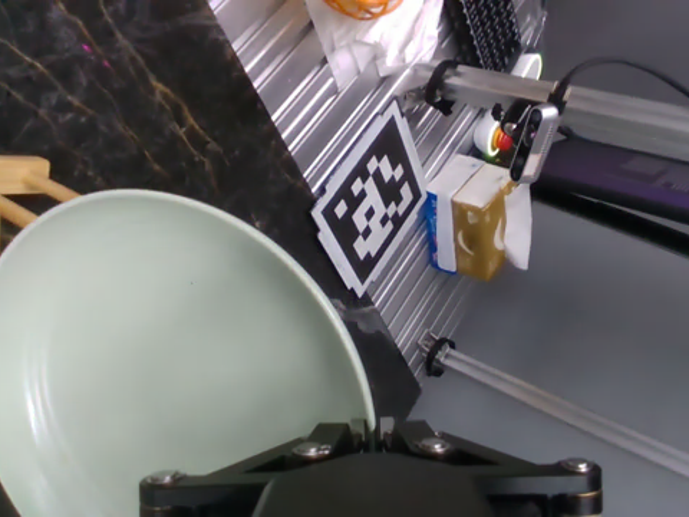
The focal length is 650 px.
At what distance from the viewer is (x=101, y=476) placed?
226mm

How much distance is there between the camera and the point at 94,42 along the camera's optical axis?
435 mm

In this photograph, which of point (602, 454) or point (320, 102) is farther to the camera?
point (602, 454)

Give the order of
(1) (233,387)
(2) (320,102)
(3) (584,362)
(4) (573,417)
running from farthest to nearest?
(3) (584,362) → (4) (573,417) → (2) (320,102) → (1) (233,387)

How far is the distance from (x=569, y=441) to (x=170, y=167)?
0.862 m

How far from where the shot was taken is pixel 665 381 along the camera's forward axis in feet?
3.648

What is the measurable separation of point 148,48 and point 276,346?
340 millimetres

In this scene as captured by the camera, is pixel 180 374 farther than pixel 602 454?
No

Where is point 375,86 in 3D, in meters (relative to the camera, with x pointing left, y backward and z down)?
(-0.033, -0.696, -0.185)

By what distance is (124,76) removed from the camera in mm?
460

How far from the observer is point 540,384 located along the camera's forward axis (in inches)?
46.02

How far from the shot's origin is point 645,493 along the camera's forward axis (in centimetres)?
100.5

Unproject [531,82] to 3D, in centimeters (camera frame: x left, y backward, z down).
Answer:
(-19.3, -65.6, -18.1)

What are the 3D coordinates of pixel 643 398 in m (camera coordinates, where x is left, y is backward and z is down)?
(-0.520, -1.104, 0.243)

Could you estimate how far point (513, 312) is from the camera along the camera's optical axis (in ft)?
4.183

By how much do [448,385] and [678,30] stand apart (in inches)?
43.30

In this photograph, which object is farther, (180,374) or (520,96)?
(520,96)

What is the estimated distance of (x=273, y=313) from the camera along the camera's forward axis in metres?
0.198

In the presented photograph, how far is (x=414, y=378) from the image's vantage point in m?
1.011

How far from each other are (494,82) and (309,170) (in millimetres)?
221

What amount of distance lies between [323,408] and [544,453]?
1001 mm

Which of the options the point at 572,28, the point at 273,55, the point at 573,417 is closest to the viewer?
the point at 273,55

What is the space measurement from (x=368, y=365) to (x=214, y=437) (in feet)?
2.206
